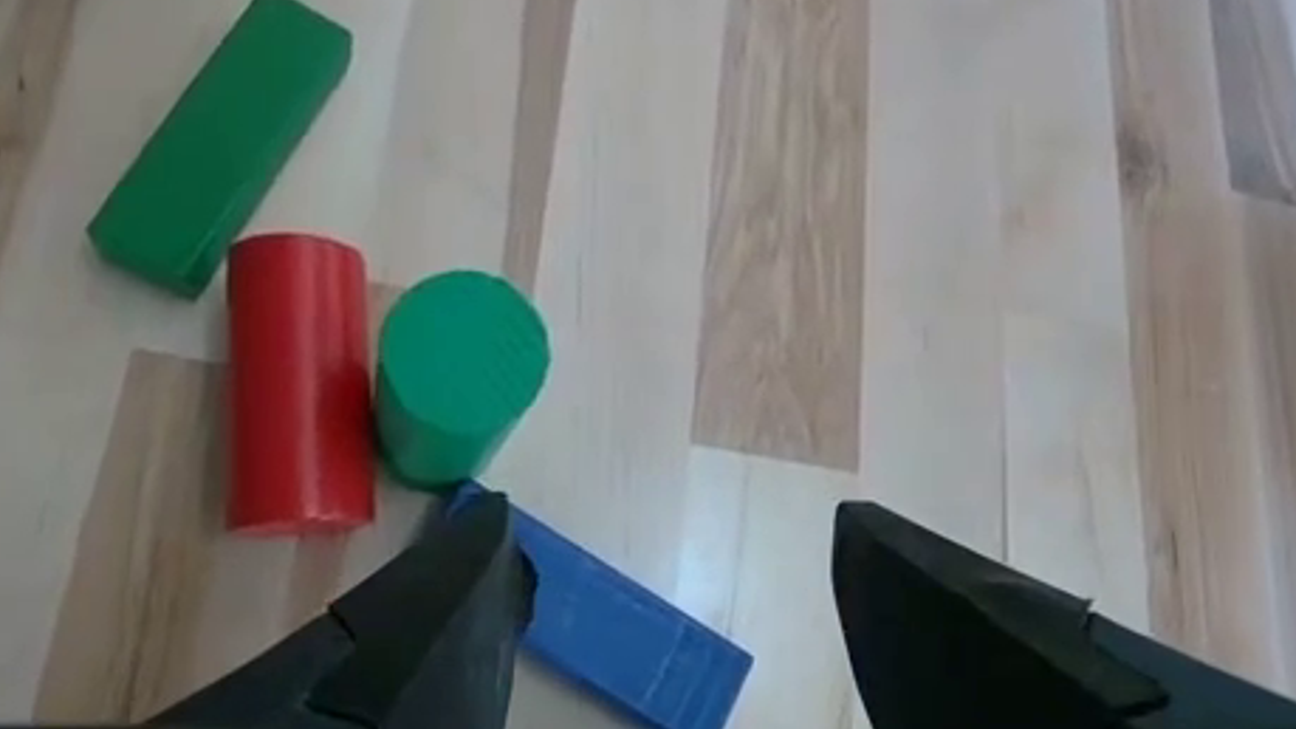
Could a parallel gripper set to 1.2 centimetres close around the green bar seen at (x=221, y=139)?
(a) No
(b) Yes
a
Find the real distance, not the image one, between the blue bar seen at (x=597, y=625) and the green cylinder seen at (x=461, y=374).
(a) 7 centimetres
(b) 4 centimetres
a
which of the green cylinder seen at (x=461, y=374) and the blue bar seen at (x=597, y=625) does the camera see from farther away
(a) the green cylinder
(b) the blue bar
b
